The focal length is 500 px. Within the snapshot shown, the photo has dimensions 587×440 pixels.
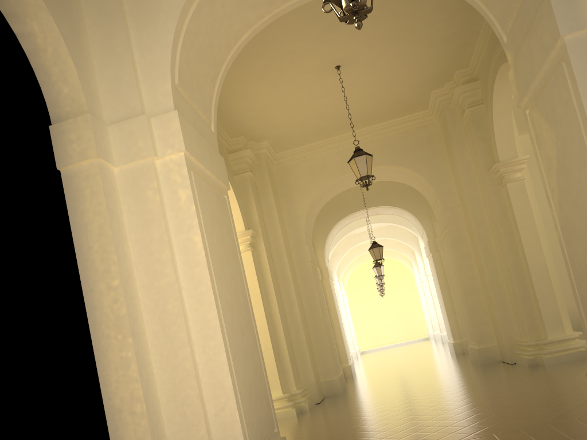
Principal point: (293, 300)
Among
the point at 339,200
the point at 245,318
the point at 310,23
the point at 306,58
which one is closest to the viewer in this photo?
the point at 245,318

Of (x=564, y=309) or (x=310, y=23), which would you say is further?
(x=564, y=309)

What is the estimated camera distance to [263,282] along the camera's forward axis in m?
11.7

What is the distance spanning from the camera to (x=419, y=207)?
1731 cm

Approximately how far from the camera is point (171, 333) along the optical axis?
4.79 metres

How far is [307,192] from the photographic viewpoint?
13438mm

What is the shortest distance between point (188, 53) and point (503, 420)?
5.66 m

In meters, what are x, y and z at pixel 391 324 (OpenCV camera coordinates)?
(7.59, 1.91, 39.00)

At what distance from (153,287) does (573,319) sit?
15448 millimetres

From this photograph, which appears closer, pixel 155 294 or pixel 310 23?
pixel 155 294

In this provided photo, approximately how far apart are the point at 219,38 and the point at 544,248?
26.3 feet

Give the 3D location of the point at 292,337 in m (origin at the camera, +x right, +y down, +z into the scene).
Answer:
(-0.02, 0.91, 12.29)

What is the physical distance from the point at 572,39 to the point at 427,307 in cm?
2595

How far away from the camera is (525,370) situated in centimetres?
997

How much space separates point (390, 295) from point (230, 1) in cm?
3463

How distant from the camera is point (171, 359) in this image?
4780 mm

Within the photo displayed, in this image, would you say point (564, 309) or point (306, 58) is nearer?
point (306, 58)

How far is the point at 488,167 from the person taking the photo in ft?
35.9

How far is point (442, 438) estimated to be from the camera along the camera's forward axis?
6.02 meters

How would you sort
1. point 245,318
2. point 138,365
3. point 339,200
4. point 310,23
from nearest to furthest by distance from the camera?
point 138,365, point 245,318, point 310,23, point 339,200

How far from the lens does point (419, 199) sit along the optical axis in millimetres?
17325

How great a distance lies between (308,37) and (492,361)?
8451 millimetres

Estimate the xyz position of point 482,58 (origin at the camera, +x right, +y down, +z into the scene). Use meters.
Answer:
(3.87, -4.96, 10.30)
